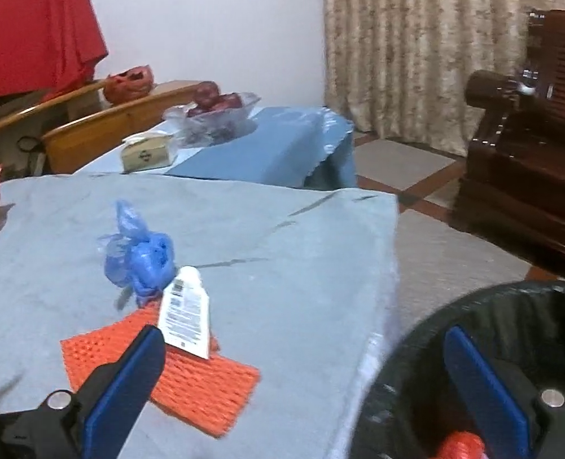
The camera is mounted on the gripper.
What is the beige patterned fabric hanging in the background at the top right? A curtain
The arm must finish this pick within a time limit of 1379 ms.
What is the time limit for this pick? 1379 ms
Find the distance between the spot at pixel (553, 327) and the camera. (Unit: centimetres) Estimated at 26.0 cm.
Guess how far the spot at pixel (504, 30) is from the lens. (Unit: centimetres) It's roughly 138.1 cm from the lens.
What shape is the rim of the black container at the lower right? Round
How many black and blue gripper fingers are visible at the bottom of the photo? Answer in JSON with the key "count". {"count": 2}
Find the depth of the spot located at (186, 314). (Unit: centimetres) Maybe 30.5 cm.
